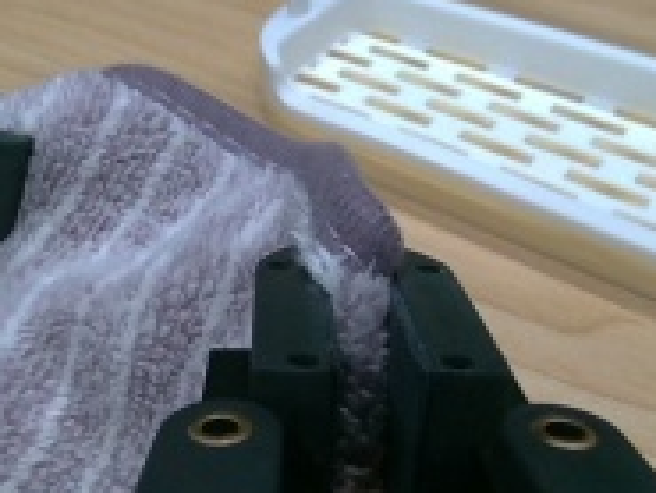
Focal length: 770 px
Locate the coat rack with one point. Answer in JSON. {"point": null}
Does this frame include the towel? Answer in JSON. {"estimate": true}
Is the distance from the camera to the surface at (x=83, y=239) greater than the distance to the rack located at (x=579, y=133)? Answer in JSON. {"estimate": false}
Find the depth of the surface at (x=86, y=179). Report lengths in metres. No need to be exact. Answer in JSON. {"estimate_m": 0.14}
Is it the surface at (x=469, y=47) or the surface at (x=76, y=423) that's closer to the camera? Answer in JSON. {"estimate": "surface at (x=76, y=423)"}
